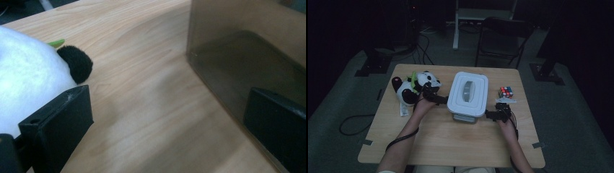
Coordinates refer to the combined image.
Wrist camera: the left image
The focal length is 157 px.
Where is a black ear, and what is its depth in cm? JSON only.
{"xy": [75, 62], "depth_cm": 11.5}
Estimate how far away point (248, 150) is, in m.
0.140
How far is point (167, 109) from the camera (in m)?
0.162
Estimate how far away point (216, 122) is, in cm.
15.5
